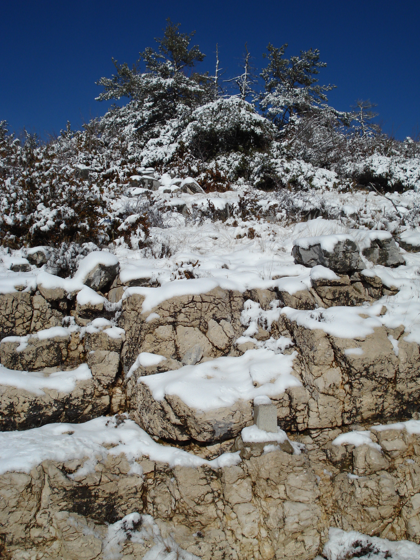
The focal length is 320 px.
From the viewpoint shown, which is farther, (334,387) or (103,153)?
(103,153)

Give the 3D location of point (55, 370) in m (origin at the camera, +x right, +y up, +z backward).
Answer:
(-2.37, -1.38, -4.84)

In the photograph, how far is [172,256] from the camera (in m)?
6.63

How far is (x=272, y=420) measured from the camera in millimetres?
4123

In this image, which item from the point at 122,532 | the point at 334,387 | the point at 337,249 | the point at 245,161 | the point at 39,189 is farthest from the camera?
the point at 245,161

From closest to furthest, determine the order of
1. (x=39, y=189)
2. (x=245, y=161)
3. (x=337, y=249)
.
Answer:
(x=337, y=249) < (x=39, y=189) < (x=245, y=161)

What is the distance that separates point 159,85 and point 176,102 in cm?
112

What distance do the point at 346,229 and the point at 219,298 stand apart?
4232mm

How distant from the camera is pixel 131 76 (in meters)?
16.0

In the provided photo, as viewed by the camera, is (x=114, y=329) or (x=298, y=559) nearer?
(x=298, y=559)

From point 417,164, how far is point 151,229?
1100 centimetres

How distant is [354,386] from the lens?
4447 millimetres

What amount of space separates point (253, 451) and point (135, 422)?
5.61ft

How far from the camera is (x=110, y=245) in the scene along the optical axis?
691 cm

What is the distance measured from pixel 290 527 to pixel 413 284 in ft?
14.2

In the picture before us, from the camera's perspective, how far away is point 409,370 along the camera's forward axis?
454 centimetres

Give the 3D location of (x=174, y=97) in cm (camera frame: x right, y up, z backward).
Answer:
(-178, 903, -1550)

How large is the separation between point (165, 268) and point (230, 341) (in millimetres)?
1965

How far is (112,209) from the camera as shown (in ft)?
27.3

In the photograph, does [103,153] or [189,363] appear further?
[103,153]

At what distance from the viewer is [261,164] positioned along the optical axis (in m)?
11.8

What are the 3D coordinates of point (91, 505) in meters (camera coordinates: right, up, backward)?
(-1.39, -2.64, -3.71)

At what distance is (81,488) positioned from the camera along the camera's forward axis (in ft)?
12.2
